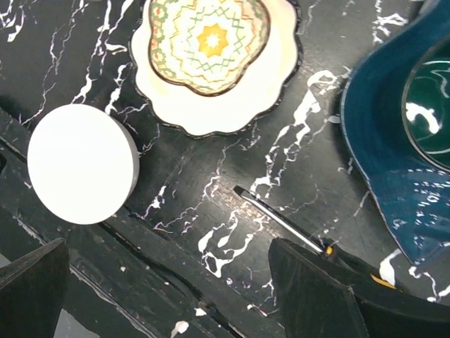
Compared with the spot now at the image centre, does the white rounded dish seen at (81, 147) slip out of the picture earlier or later when the camera turns left?
Answer: later
If this picture were projected onto a translucent screen, which side would the white rounded dish seen at (81, 147) be on for someone watching from behind it: right or left?
Answer: right
